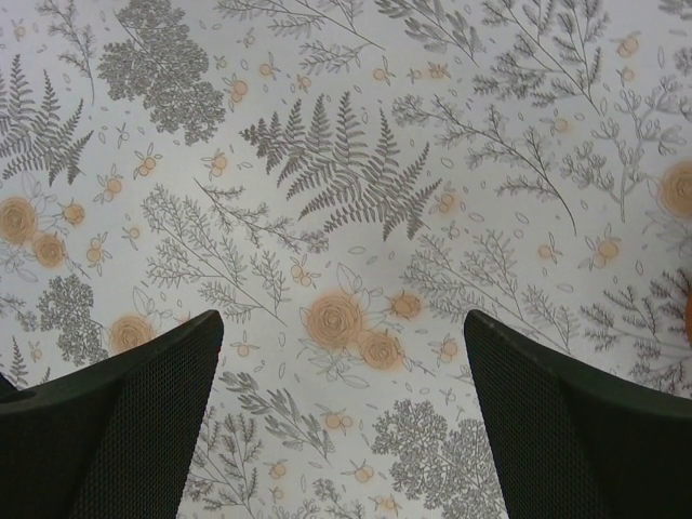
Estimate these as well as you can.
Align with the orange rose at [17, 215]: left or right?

left

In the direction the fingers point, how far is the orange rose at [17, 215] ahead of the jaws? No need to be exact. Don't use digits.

eighteen centimetres

